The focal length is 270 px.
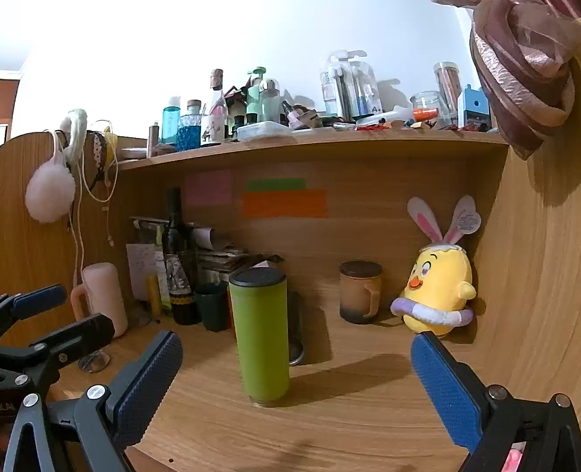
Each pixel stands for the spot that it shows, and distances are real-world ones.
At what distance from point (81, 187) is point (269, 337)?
475mm

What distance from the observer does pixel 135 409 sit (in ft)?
0.211

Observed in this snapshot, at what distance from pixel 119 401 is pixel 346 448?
28.1 cm

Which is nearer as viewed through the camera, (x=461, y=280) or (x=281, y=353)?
(x=281, y=353)

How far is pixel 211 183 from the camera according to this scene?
0.692 m

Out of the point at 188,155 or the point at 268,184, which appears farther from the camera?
the point at 268,184

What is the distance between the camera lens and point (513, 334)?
25.7 centimetres

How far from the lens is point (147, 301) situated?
625mm

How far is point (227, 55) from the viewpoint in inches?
25.00

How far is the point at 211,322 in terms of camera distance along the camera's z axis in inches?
20.45

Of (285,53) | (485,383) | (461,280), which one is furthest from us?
(285,53)

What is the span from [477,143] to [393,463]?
1.424 feet

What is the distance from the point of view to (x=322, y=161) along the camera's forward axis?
0.598m

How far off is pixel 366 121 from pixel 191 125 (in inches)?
12.80

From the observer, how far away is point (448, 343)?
0.425 meters

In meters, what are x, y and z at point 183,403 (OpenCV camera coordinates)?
(-0.152, 0.232, 0.308)

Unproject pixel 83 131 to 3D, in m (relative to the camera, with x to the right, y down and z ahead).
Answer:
(-0.404, -0.216, 0.392)

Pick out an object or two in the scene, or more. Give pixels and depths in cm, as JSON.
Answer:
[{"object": "brown lidded mug", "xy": [360, 292], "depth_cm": 52.0}]
